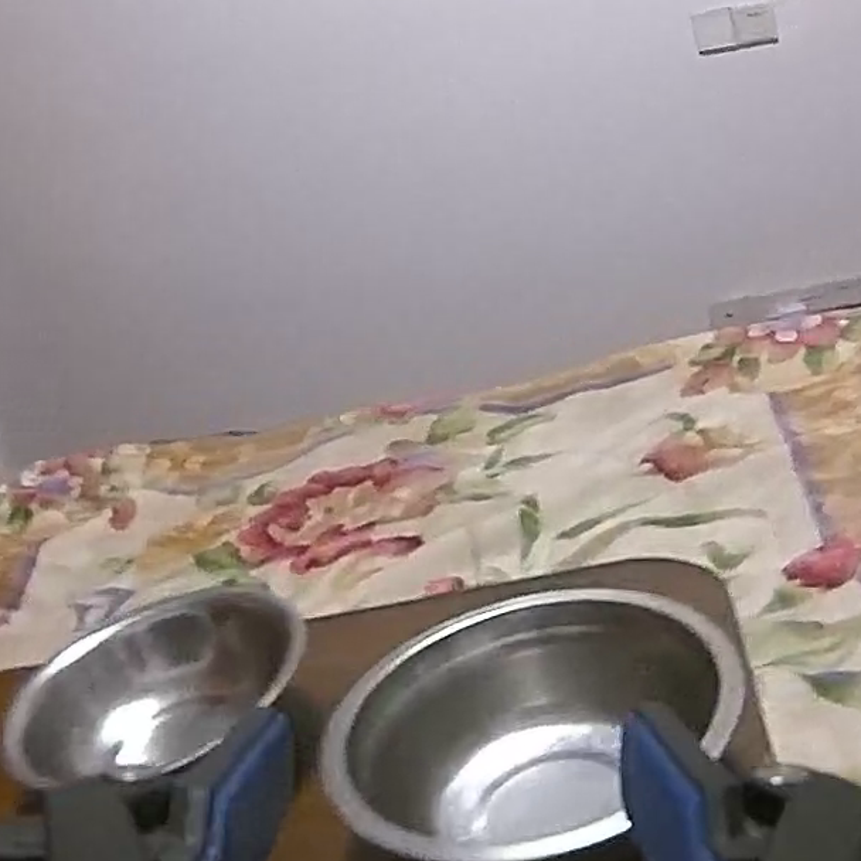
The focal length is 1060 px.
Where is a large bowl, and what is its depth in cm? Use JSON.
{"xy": [475, 752], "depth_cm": 34.7}
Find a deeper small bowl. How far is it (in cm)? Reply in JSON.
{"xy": [160, 681], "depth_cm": 42.2}
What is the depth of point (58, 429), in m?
2.370
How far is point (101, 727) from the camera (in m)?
0.412
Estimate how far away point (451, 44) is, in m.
1.935
